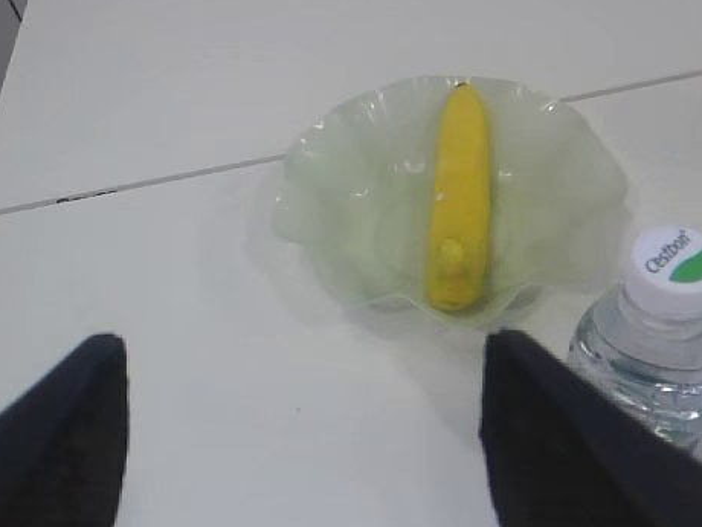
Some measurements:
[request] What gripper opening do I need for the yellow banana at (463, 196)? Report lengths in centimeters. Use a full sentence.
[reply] The span of the yellow banana at (463, 196) from edge to edge is 3.5 centimetres.
